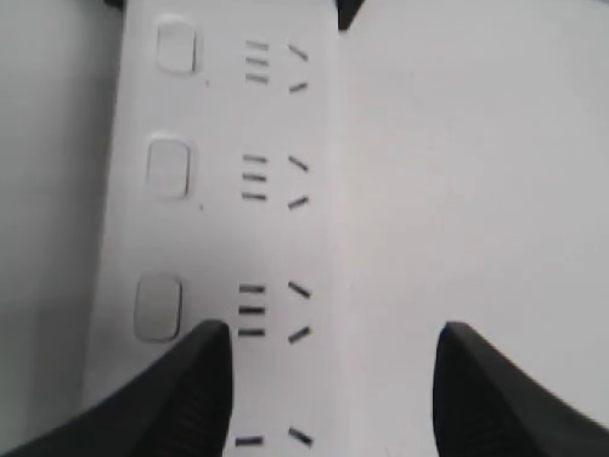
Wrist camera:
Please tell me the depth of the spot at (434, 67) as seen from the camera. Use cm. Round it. 26 centimeters
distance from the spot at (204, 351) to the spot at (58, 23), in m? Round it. 0.15 meters
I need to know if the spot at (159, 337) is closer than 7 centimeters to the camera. Nope
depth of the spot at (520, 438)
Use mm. 75 millimeters
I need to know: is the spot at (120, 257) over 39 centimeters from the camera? Nope
